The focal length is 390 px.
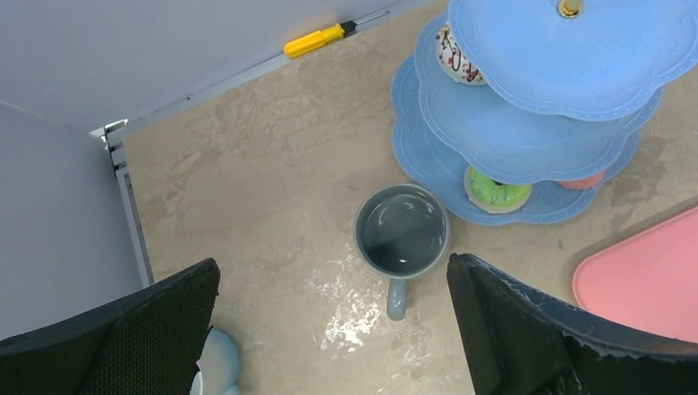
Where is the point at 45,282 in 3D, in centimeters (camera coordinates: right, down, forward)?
(-32.5, 9.1, 41.5)

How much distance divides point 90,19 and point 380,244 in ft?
1.235

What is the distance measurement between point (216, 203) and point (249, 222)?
5.3cm

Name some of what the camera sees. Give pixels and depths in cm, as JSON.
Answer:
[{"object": "pale mug", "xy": [217, 365], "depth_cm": 40.8}]

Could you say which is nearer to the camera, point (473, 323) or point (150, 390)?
point (150, 390)

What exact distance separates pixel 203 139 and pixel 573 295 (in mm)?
479

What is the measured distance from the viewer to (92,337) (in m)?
0.076

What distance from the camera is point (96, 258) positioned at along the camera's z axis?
0.489m

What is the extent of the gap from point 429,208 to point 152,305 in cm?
33.1

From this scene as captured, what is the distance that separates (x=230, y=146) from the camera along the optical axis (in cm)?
50.3

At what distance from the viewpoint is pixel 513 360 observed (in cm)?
9.2

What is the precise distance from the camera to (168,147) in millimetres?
522

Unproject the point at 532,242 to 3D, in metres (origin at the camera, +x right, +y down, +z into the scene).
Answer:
(0.199, 0.049, 0.411)

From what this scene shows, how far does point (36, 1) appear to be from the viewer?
0.358 meters

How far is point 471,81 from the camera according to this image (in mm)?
329

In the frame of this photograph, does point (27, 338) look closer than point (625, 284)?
Yes

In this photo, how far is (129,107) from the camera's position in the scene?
1.760 feet

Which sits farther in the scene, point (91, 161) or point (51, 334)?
point (91, 161)
